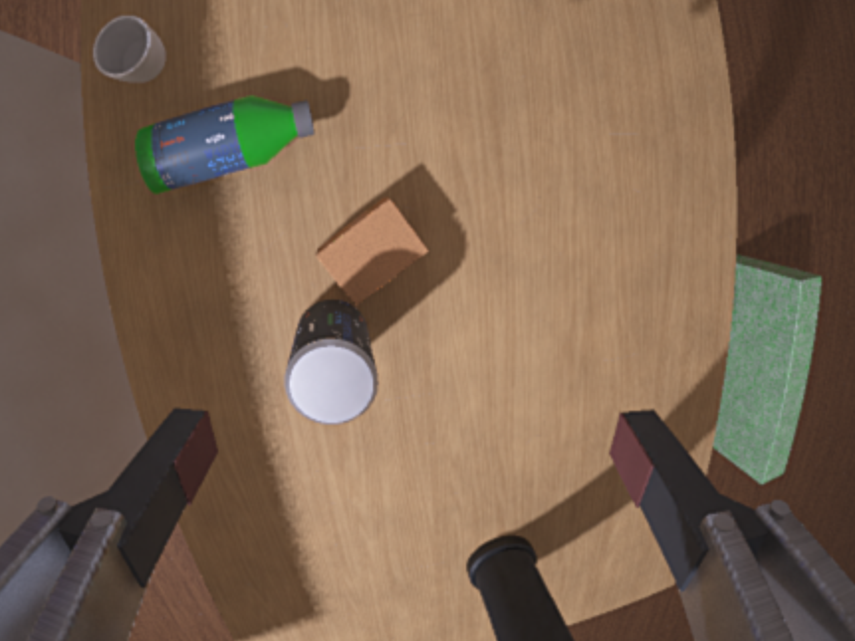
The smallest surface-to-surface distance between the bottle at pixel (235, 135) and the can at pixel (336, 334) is 129 mm.
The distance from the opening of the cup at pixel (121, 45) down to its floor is 49 mm.
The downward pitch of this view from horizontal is 70°.
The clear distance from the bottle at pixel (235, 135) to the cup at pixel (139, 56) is 44 mm.
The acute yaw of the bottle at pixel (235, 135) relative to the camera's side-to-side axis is 11°.
